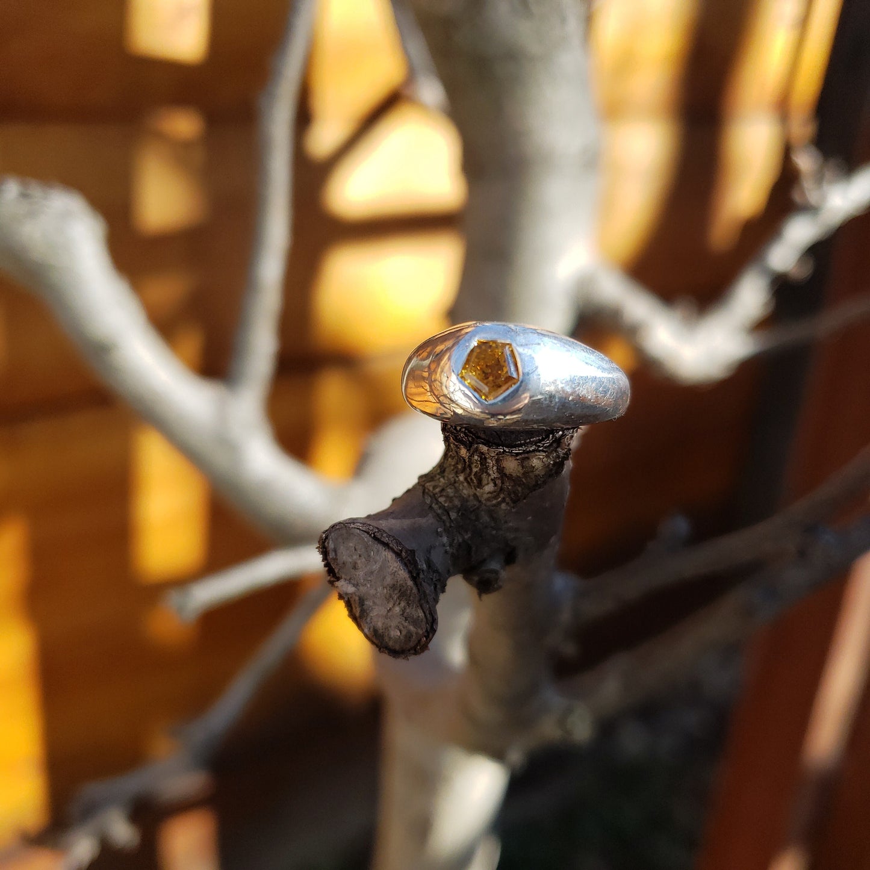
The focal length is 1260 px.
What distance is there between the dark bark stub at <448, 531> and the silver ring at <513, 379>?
Roughly 2.4 centimetres.
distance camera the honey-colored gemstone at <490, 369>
About 12.0 centimetres.
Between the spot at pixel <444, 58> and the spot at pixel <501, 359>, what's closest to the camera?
The spot at pixel <501, 359> is closest.
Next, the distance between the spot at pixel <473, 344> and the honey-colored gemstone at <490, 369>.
It's about 0.3 centimetres.
